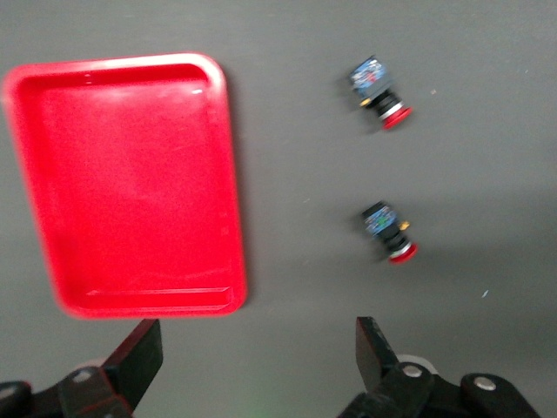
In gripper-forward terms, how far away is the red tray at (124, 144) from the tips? About 27.7 centimetres, forward only.
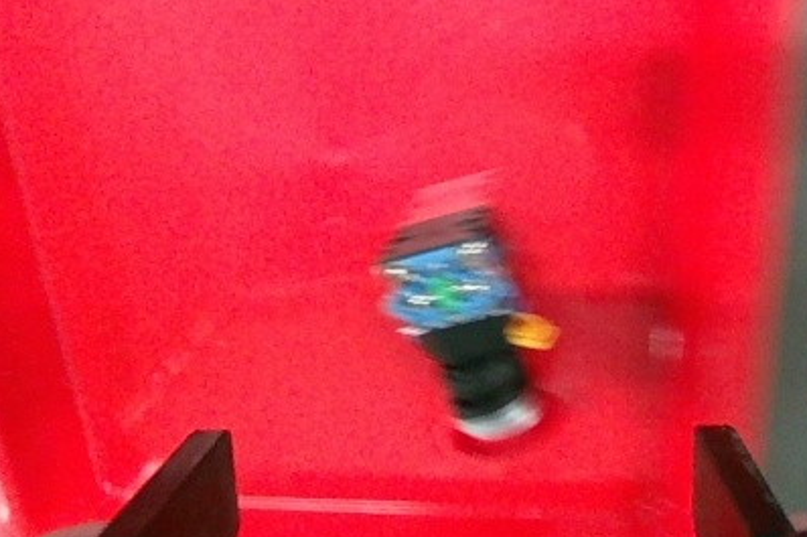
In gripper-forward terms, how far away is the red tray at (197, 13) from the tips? About 7.9 centimetres, forward only.
